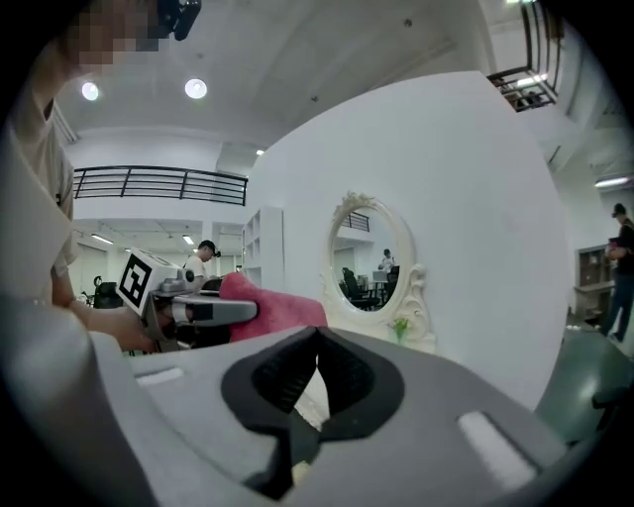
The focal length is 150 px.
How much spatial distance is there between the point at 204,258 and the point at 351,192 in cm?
168.0

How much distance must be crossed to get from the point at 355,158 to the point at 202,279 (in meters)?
1.68

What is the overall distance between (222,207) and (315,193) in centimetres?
312.0

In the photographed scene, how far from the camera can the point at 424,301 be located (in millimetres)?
567

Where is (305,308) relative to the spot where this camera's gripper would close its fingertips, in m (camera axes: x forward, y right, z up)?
(0.092, -0.012, -0.026)

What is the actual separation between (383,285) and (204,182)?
4.31 m

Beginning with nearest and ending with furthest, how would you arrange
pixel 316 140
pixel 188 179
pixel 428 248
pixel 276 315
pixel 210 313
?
1. pixel 210 313
2. pixel 276 315
3. pixel 428 248
4. pixel 316 140
5. pixel 188 179

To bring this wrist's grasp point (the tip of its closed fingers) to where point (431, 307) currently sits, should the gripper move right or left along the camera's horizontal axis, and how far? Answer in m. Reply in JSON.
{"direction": "right", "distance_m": 0.497}

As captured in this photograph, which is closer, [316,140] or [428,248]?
[428,248]

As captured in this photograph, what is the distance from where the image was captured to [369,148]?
2.644 ft

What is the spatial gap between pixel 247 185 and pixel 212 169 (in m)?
1.05

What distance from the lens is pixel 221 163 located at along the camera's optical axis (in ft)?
11.43

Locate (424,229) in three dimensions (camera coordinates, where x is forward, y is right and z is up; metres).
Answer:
(0.586, 0.471, 0.099)

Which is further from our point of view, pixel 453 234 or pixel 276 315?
pixel 453 234

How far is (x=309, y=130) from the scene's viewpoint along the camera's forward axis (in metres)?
1.38

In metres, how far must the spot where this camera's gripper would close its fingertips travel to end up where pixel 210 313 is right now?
0.13

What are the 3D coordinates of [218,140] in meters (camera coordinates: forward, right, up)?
(3.226, -2.903, 3.208)

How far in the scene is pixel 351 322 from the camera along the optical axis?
83.9 centimetres

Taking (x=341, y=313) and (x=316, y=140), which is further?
(x=316, y=140)

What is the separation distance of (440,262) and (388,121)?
2.805 ft

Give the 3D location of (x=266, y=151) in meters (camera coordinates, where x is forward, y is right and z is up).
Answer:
(2.525, -1.024, 1.970)

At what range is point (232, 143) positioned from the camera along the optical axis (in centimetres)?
338.7

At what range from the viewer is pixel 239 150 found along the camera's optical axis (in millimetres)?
3774

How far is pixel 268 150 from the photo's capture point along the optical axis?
2427mm

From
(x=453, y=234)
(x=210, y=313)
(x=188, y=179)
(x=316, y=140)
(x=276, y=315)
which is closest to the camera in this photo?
(x=210, y=313)

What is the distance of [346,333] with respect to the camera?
0.312ft

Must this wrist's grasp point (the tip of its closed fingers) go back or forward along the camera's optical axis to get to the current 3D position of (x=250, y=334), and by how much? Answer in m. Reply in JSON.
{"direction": "forward", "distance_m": 0.058}
